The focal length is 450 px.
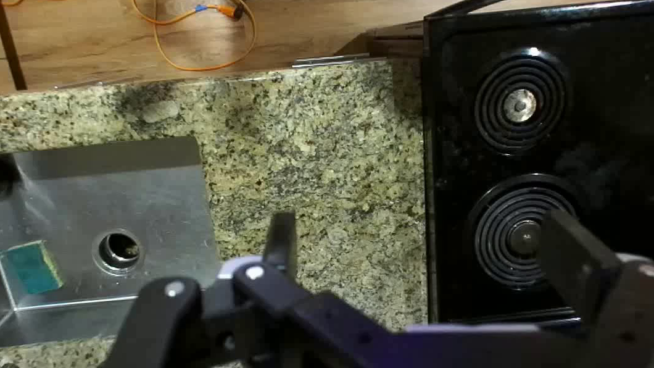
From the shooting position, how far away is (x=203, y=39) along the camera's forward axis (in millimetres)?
1807

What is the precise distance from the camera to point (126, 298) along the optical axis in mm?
1095

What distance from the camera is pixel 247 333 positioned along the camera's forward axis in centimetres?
11.5

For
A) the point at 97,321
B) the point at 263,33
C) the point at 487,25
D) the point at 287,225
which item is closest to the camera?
the point at 287,225

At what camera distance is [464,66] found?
0.739 m

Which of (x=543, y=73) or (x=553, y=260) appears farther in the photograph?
(x=543, y=73)

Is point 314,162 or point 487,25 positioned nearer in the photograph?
point 487,25

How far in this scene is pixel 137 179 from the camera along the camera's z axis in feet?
3.318

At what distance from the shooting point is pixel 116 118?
0.809 metres

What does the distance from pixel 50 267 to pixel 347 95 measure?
818mm

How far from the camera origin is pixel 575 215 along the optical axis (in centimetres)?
82.7

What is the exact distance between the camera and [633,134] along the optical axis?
78.5 cm

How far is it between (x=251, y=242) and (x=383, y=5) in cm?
128.7

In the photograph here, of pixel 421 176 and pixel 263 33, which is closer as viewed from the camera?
pixel 421 176

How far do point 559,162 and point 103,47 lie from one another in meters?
1.707

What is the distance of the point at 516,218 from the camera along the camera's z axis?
82.1cm

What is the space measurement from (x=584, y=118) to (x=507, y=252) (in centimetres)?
27.4

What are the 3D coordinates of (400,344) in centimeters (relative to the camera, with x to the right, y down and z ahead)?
(1.4, 3.0, 8.4)

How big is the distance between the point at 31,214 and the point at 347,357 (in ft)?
3.876

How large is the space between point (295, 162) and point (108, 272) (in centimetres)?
57.9

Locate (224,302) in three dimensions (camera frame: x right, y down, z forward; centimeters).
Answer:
(-2.5, 2.9, 11.2)

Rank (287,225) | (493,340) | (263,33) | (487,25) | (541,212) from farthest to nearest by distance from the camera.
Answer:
(263,33)
(541,212)
(487,25)
(287,225)
(493,340)

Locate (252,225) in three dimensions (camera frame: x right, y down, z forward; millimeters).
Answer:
(-143, 79, 874)
